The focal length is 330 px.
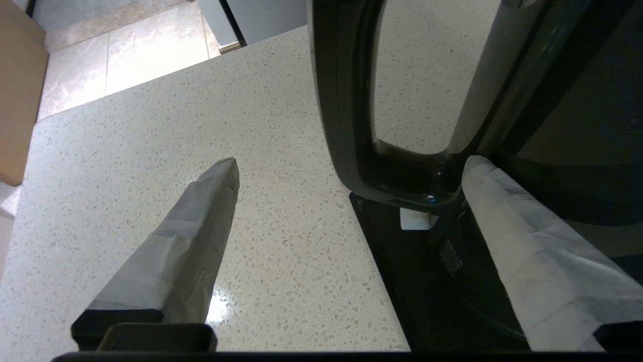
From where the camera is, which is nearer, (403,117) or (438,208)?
(438,208)

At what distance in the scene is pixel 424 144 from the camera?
0.308 m

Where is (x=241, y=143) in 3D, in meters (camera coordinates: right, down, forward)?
(-0.089, -0.045, 0.353)

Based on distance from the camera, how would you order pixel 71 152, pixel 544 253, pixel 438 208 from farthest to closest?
pixel 71 152
pixel 438 208
pixel 544 253

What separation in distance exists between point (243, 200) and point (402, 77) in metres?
0.211

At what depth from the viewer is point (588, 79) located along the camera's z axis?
0.092 meters

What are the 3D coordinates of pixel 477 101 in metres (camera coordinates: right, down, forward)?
(0.062, -0.034, 0.131)

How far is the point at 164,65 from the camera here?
6.600ft

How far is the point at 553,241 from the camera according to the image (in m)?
0.095

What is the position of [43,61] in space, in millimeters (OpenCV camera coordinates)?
(-1955, -865, 2258)

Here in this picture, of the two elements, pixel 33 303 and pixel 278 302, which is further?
pixel 33 303

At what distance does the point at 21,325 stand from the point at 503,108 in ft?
1.380

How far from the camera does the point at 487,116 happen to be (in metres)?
0.129

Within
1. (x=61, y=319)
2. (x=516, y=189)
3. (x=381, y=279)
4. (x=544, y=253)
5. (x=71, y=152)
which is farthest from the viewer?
(x=71, y=152)

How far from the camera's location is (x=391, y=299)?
247mm

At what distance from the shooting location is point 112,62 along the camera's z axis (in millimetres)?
2178

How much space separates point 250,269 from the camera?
0.284 metres

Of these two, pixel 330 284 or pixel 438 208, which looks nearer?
pixel 438 208

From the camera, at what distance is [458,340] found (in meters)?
0.224

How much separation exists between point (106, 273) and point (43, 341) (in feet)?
0.237

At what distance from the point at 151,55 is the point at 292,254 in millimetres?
2327

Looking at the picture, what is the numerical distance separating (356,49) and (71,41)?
317.2 centimetres

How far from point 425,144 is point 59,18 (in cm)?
352.3
